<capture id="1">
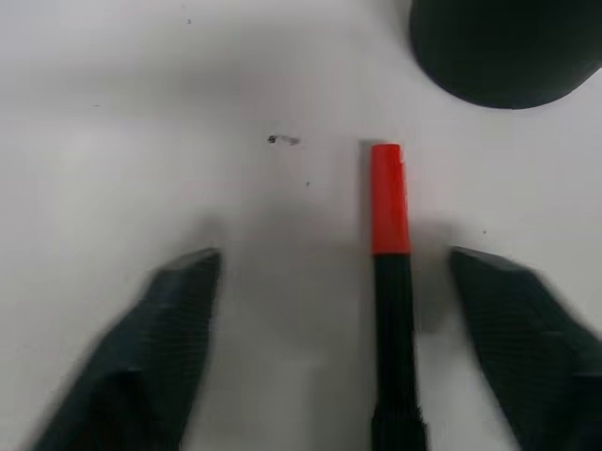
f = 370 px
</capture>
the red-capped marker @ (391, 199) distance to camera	0.103 meters
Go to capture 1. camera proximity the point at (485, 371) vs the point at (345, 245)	the point at (485, 371)
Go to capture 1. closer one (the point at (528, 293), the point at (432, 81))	the point at (528, 293)
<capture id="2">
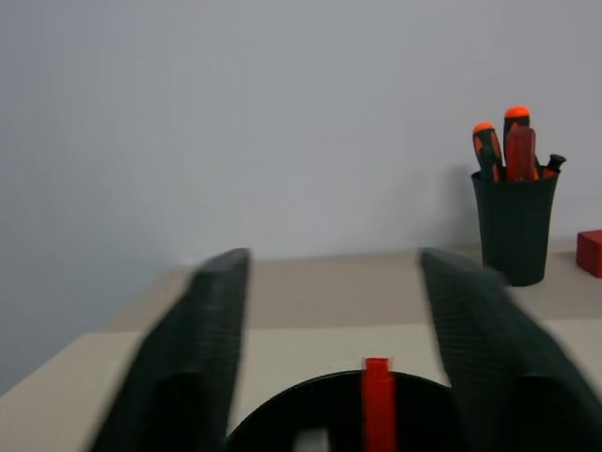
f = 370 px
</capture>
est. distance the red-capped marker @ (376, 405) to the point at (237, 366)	0.079 meters
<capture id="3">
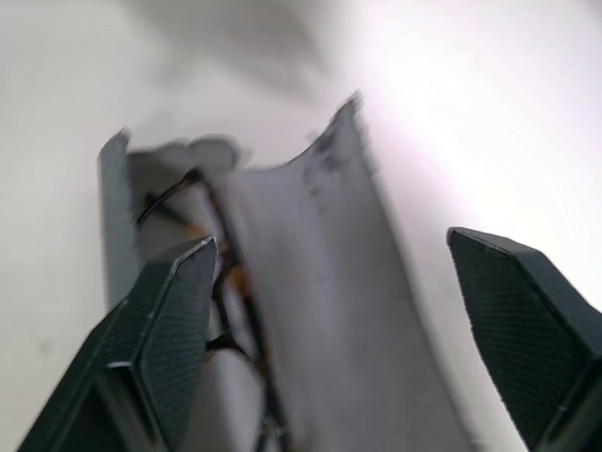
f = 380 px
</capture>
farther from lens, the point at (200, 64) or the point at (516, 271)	the point at (200, 64)
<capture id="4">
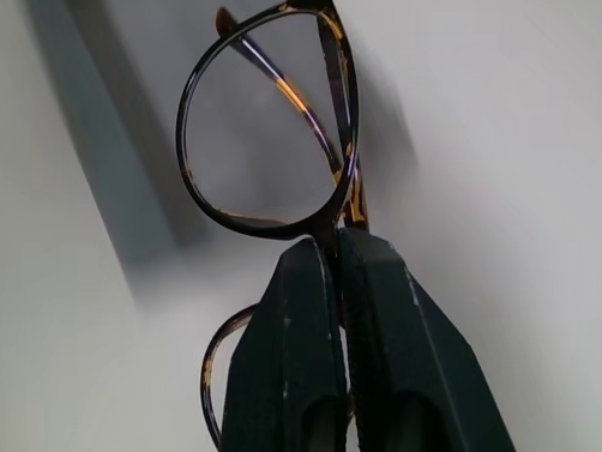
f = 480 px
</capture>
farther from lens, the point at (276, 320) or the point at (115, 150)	the point at (115, 150)
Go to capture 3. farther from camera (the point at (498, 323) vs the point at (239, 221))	the point at (239, 221)
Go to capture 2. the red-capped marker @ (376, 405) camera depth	0.138 meters
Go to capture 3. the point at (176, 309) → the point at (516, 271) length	0.064 meters
